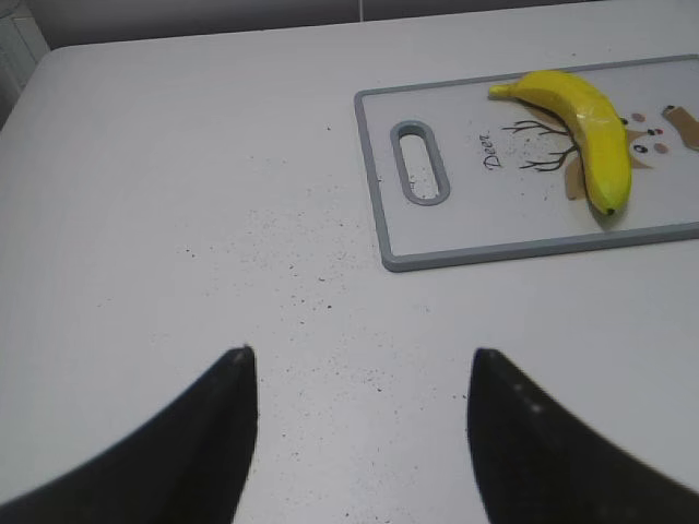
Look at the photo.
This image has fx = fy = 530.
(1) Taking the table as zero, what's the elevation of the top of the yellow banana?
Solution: 4.0 centimetres
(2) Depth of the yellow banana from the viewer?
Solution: 44.9 centimetres
